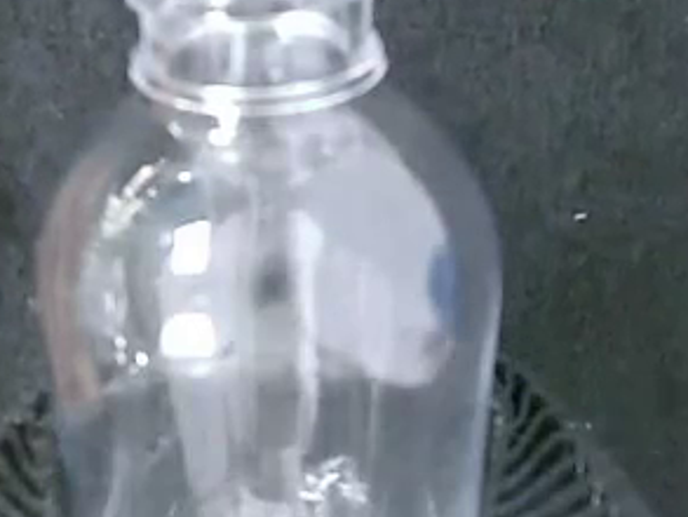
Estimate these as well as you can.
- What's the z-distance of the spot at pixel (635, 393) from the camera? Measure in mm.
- 161 mm.
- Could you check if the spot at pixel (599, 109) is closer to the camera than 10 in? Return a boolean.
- True
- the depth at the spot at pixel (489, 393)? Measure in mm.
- 124 mm.
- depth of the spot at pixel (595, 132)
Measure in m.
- 0.161 m.
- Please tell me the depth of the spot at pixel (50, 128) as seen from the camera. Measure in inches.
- 6.4 in.
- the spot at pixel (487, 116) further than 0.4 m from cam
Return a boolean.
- False
